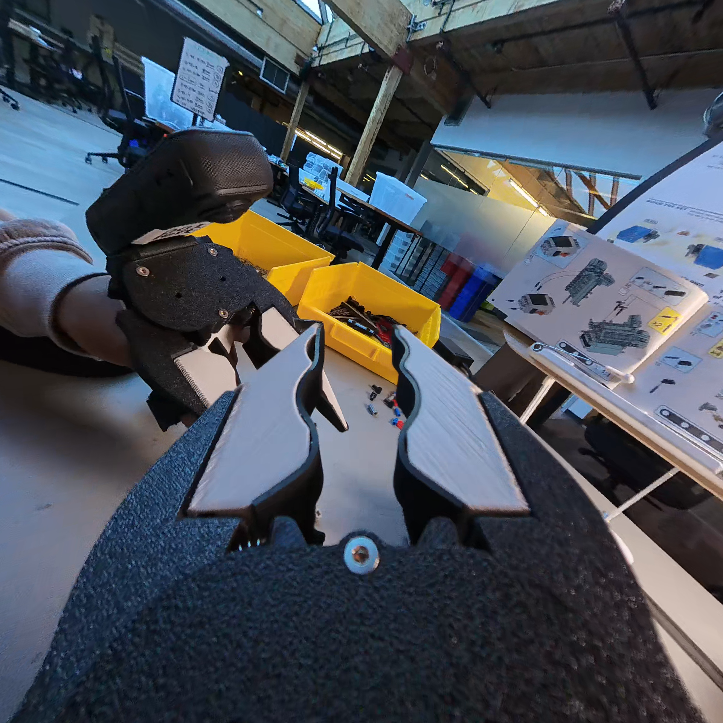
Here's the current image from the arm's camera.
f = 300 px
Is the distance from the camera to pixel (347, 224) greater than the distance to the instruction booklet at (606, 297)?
Yes.
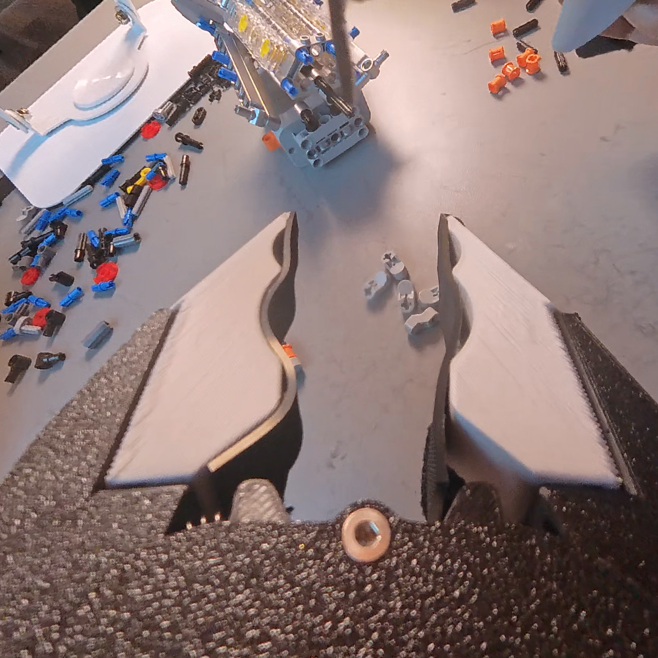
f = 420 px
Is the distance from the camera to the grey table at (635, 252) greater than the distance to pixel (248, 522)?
Yes.
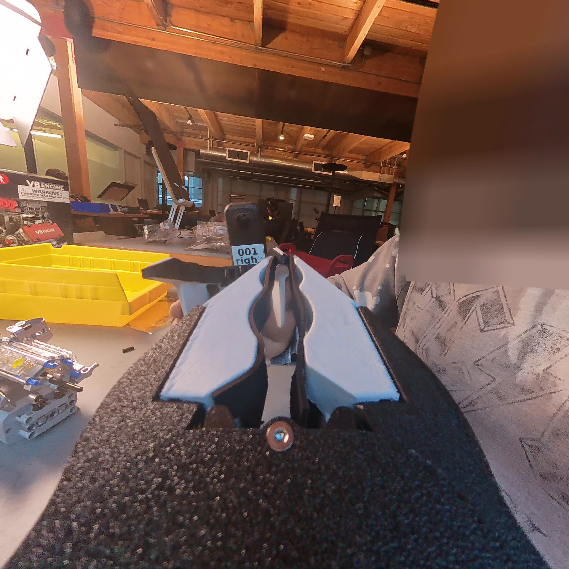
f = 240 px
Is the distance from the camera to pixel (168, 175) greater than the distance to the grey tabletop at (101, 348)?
Yes.
